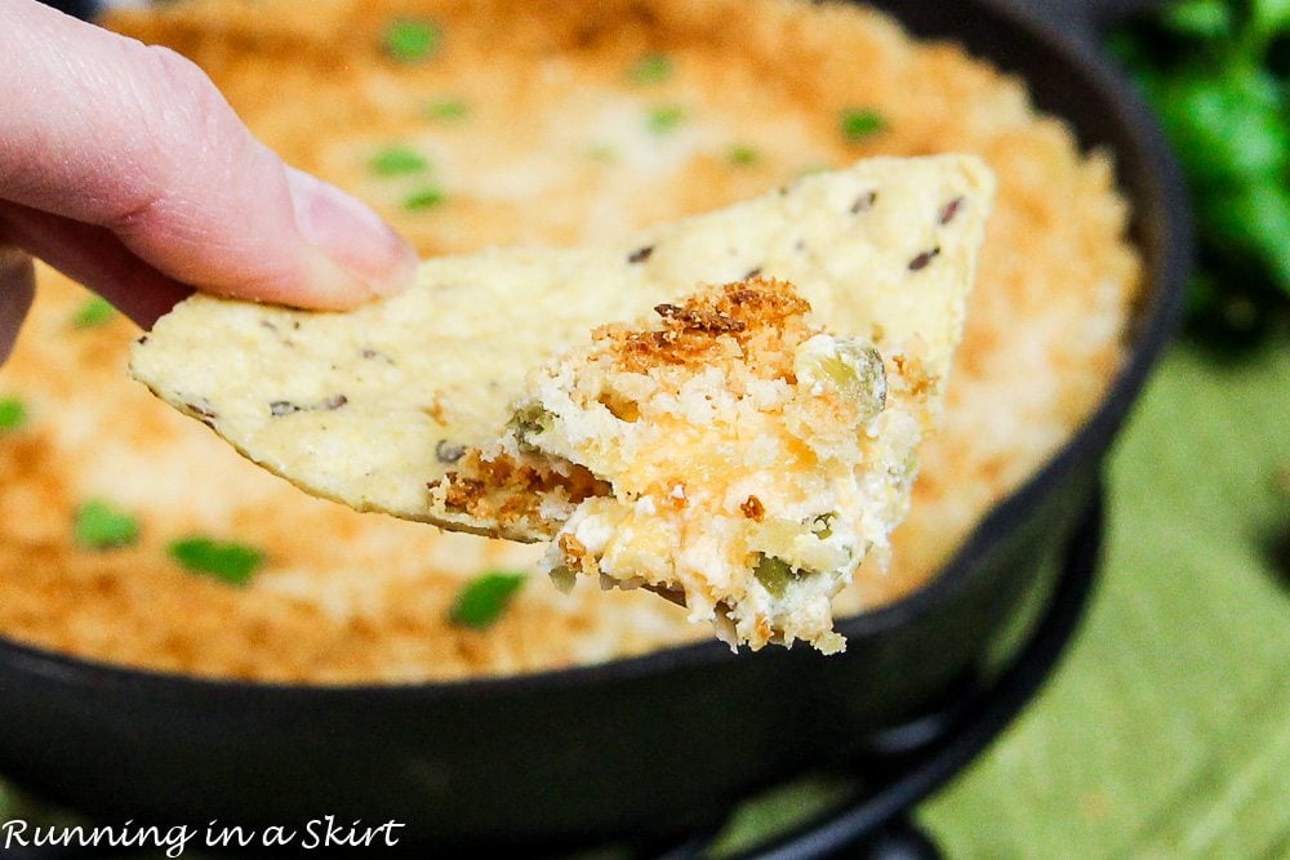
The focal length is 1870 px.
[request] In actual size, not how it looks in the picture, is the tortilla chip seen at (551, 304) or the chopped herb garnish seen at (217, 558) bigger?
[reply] The tortilla chip.
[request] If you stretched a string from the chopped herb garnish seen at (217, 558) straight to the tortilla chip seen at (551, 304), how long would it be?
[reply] Roughly 7 centimeters.
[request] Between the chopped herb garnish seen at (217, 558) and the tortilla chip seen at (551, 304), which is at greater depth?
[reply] The chopped herb garnish, by depth.
